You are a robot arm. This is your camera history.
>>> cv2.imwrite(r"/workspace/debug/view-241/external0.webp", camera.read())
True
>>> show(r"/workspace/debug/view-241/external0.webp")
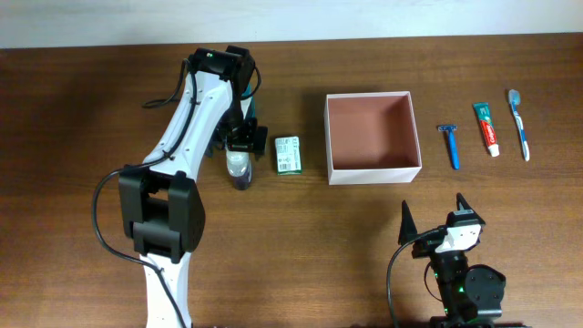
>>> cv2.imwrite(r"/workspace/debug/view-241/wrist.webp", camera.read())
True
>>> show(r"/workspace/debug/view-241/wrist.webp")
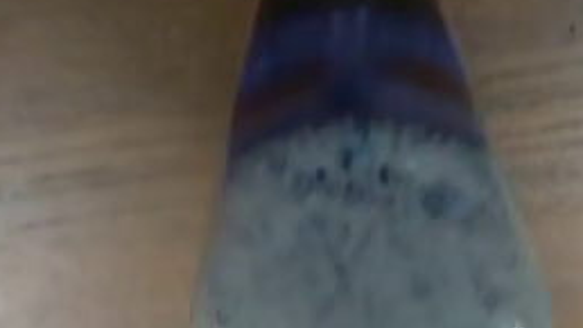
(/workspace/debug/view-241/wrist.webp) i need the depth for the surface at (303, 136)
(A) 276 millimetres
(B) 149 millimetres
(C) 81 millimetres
C
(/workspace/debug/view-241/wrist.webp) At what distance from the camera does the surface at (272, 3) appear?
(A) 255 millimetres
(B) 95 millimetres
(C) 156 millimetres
C
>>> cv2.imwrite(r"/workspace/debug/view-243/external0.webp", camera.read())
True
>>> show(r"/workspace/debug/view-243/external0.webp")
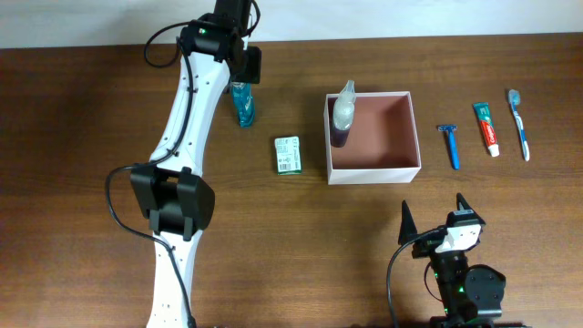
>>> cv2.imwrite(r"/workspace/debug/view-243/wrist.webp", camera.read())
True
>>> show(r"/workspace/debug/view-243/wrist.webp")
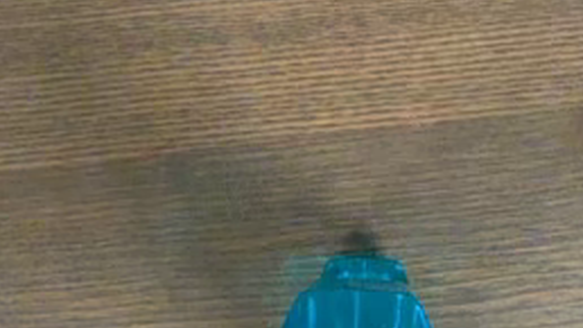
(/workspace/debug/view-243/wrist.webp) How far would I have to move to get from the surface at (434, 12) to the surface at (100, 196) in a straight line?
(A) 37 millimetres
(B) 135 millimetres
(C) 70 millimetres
B
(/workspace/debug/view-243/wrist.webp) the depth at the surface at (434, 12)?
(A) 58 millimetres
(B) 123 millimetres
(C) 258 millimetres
C
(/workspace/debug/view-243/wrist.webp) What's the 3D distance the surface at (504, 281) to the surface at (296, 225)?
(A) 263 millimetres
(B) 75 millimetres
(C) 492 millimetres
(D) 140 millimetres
B
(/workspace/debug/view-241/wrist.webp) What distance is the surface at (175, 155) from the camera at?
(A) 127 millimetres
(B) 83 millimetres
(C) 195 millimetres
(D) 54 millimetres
C
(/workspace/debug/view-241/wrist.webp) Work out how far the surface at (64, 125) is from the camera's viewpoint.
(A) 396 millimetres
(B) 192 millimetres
B
